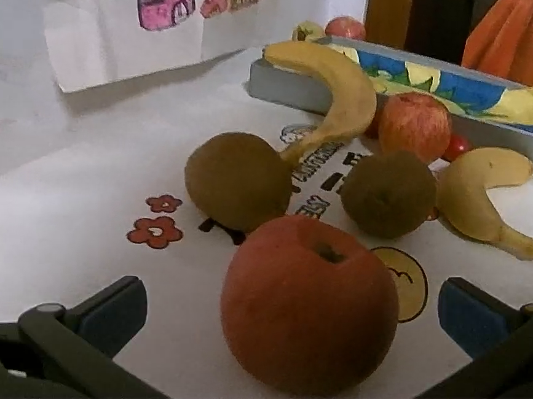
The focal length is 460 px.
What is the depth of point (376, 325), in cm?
15.1
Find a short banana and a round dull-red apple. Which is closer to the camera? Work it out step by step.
Short banana: at (464, 203), depth ≈ 29.1 cm
Round dull-red apple: at (307, 300), depth ≈ 14.6 cm
Comparison: 14.6 < 29.1
Answer: round dull-red apple
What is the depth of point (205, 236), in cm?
25.4
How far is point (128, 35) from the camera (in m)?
0.348
